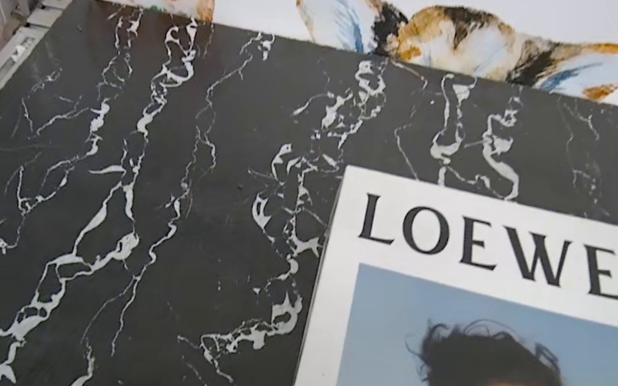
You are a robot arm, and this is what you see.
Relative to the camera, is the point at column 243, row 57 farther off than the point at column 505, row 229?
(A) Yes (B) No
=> A
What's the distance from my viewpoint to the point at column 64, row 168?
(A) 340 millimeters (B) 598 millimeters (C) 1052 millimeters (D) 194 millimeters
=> A
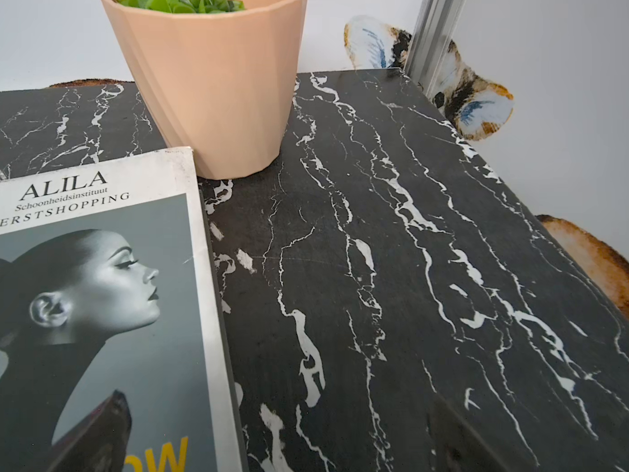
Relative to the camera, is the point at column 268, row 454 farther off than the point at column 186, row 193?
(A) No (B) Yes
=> A
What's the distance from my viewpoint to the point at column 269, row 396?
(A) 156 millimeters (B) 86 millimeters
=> A
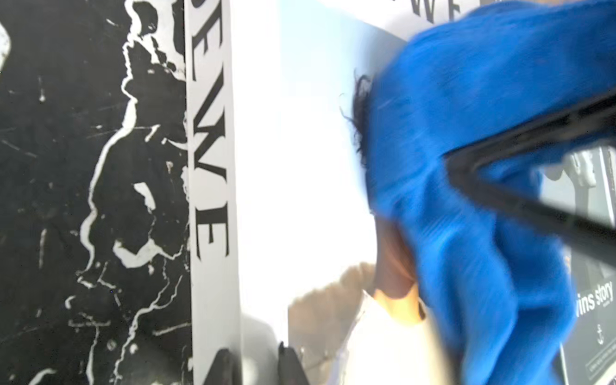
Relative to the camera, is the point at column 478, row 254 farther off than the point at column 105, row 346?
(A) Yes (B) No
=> A
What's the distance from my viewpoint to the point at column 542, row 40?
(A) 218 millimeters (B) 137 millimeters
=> B
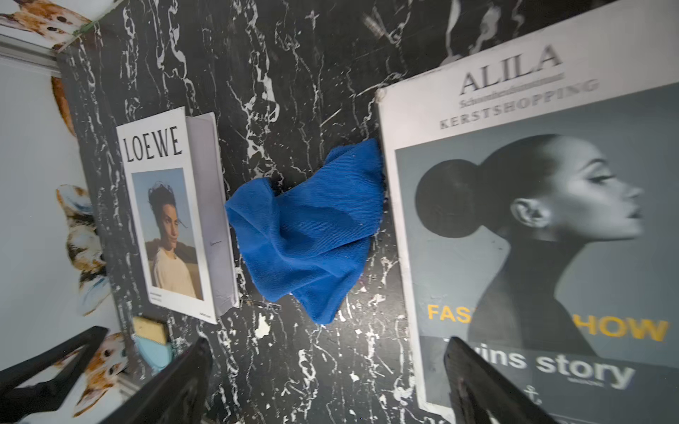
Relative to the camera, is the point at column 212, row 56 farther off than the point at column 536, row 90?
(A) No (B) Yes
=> B
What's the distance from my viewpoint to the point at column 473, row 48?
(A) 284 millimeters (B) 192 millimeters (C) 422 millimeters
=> B
